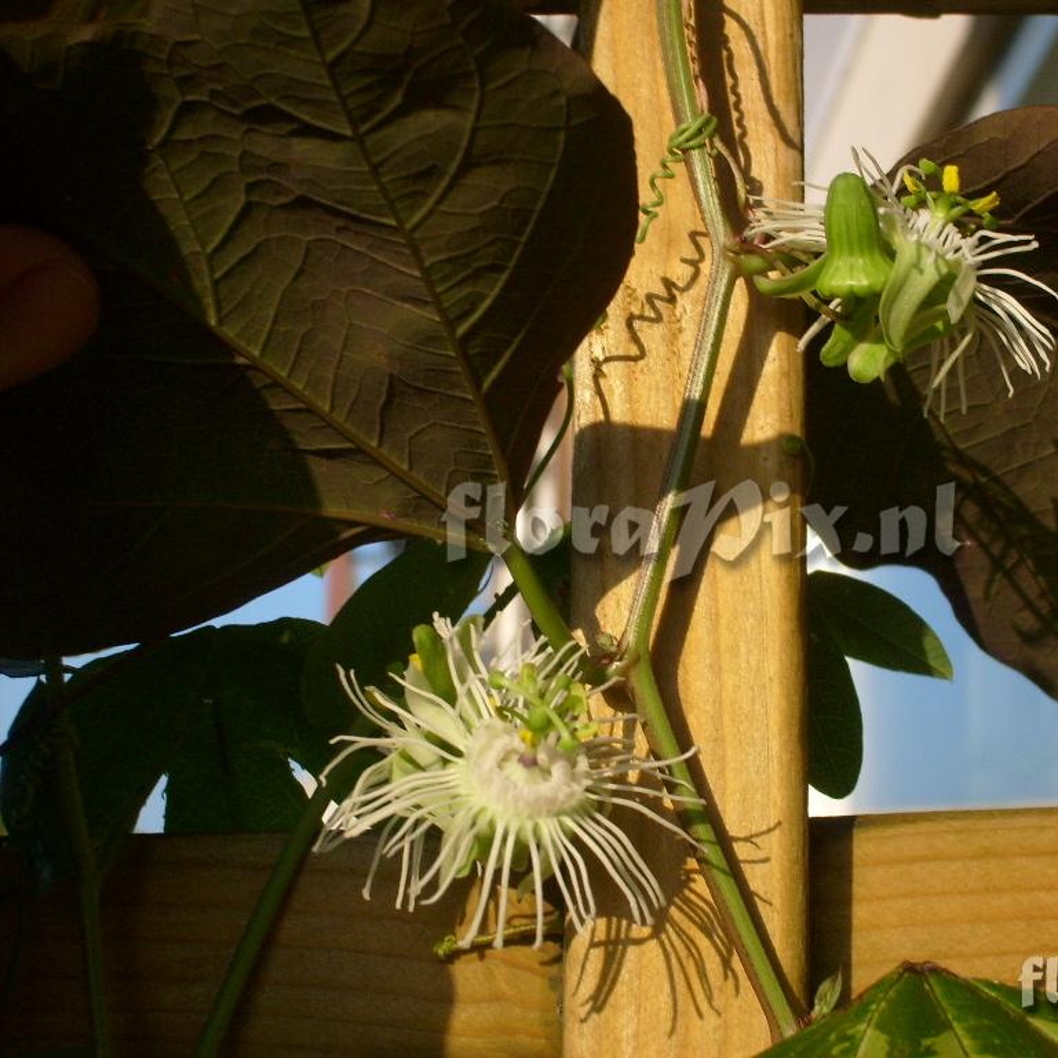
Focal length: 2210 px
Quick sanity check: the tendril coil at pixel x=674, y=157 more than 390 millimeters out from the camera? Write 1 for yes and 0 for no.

0

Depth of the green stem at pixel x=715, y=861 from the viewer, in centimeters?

24.8 centimeters

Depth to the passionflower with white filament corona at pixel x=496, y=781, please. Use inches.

9.3 inches

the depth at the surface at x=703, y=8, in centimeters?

27.6 centimeters

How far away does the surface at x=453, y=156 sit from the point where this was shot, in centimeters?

23.5 centimeters

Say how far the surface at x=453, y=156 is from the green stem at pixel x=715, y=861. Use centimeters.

8.3 centimeters

